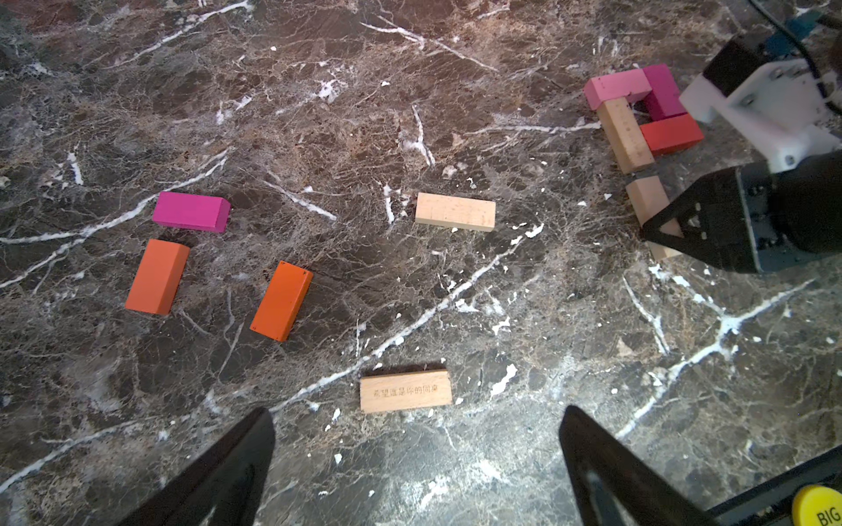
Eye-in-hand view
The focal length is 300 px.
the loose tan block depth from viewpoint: 241 millimetres
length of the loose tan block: 74 millimetres
